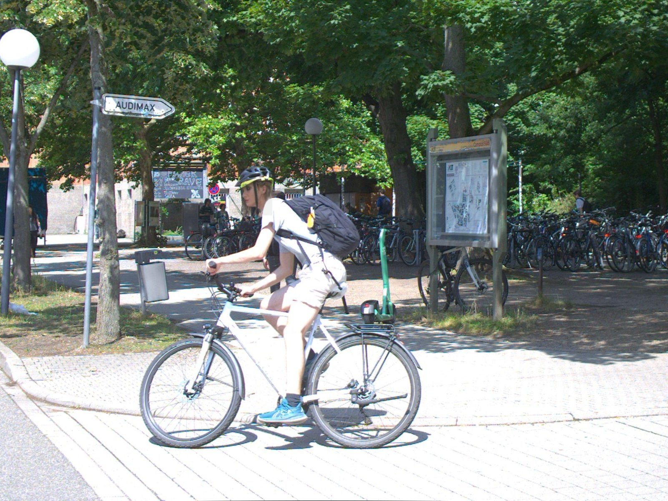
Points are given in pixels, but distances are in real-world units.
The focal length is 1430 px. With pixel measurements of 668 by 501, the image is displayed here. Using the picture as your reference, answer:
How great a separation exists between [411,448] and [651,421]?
1821mm

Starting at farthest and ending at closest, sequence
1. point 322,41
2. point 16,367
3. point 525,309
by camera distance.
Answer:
1. point 322,41
2. point 525,309
3. point 16,367

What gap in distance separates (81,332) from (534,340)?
5.26 m

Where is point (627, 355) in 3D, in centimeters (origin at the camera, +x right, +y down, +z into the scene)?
(269, 95, 1316)

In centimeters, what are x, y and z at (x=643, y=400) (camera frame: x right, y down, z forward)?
(221, 107, 1028)

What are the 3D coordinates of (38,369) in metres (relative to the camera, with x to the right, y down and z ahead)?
(-2.79, 1.12, 13.48)

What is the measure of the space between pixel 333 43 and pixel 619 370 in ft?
41.2

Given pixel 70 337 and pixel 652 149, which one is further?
pixel 652 149

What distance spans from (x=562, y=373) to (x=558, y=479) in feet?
14.1

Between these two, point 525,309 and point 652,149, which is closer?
point 525,309

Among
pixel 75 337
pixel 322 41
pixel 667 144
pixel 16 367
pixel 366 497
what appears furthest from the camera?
pixel 667 144

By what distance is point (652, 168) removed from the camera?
47838mm

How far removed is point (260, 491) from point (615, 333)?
780 centimetres

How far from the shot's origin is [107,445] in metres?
9.47

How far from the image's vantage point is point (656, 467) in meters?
8.10

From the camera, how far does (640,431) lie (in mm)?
9179

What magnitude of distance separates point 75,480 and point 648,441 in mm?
3506

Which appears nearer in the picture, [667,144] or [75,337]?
[75,337]

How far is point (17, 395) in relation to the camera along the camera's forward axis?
1211 cm

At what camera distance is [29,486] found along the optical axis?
8056mm

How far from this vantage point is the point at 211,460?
876cm

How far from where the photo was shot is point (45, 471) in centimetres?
848

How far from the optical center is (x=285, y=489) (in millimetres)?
7868
